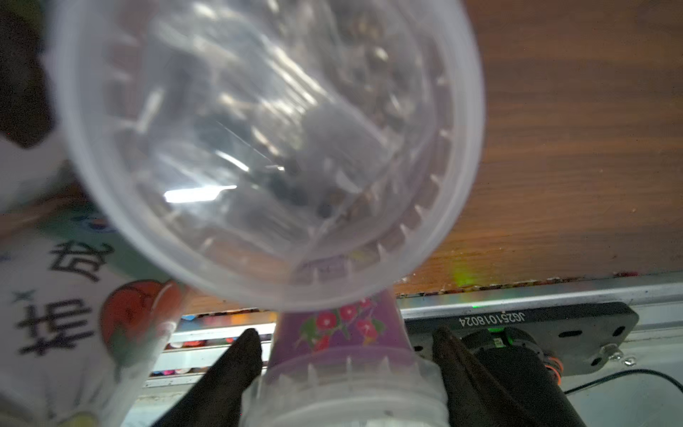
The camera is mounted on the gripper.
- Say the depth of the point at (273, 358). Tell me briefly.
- Relative to the camera, the point at (273, 358) sits at a depth of 7.3 cm.
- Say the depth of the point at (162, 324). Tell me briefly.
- Relative to the camera, the point at (162, 324) sits at a depth of 11.0 cm.
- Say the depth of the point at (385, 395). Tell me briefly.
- Relative to the camera, the point at (385, 395) sits at a depth of 6.3 cm.
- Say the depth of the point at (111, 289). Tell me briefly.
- Relative to the camera, the point at (111, 289) sits at a depth of 9.1 cm.
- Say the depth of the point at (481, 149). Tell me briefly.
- Relative to the camera, the point at (481, 149) sits at a depth of 10.9 cm.
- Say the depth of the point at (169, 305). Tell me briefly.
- Relative to the camera, the point at (169, 305) sits at a depth of 11.3 cm.
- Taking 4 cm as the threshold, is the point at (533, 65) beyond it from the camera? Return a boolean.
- True
